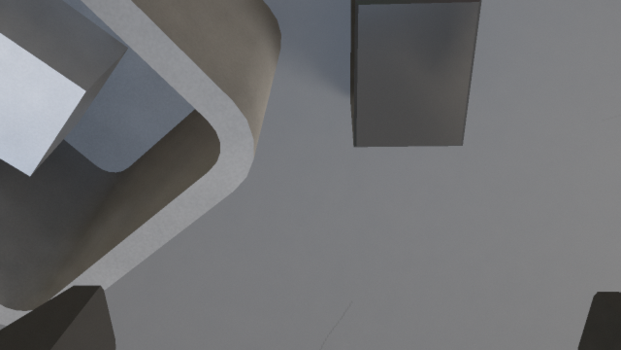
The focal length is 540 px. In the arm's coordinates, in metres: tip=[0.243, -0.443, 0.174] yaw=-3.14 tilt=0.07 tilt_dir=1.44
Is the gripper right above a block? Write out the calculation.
Block: at (411, 71)
Spot straight below the gripper: (338, 87)
Offset right in the image ~ 0.021 m
Offset up in the image ~ 0.021 m
Image right, in the arm's axes = (cos(yaw), sin(yaw)) = (cos(-3.14), sin(-3.14)) = (-1.000, -0.002)
Image up, in the arm's axes = (-sin(yaw), cos(yaw)) = (0.002, -1.000)
Move = offset right * image right + offset up * image up = 0.021 * (-1.000, -0.002) + 0.021 * (0.002, -1.000) = (-0.021, -0.021) m
New position = tip + move = (0.243, -0.443) + (-0.021, -0.021) = (0.222, -0.464) m
Length of the move = sqrt((-0.021)**2 + (-0.021)**2) = 0.030 m
Lined up (within 0.02 m)? 0.030 >= 0.02, so no
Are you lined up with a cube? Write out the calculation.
Cube: at (48, 76)
Spot straight below the gripper: (338, 87)
Offset right in the image ~ -0.088 m
Offset up in the image ~ 0.020 m
Image right, in the arm's axes = (cos(yaw), sin(yaw)) = (cos(-3.14), sin(-3.14)) = (-1.000, -0.002)
Image up, in the arm's axes = (-sin(yaw), cos(yaw)) = (0.002, -1.000)
Move = offset right * image right + offset up * image up = -0.088 * (-1.000, -0.002) + 0.020 * (0.002, -1.000) = (0.088, -0.020) m
New position = tip + move = (0.243, -0.443) + (0.088, -0.020) = (0.331, -0.463) m
Length of the move = sqrt(0.088**2 + (-0.020)**2) = 0.090 m
Lined up (within 0.02 m)? 0.090 >= 0.02, so no
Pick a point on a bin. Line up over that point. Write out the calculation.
Bin: at (140, 146)
Spot straight below the gripper: (338, 87)
Offset right in the image ~ -0.080 m
Offset up in the image ~ -0.025 m
Image right, in the arm's axes = (cos(yaw), sin(yaw)) = (cos(-3.14), sin(-3.14)) = (-1.000, -0.002)
Image up, in the arm's axes = (-sin(yaw), cos(yaw)) = (0.002, -1.000)
Move = offset right * image right + offset up * image up = -0.080 * (-1.000, -0.002) + (-0.025) * (0.002, -1.000) = (0.080, 0.025) m
New position = tip + move = (0.243, -0.443) + (0.080, 0.025) = (0.323, -0.418) m
Length of the move = sqrt(0.080**2 + 0.025**2) = 0.084 m
Already lined up (within 0.02 m)? 0.084 >= 0.02, so no
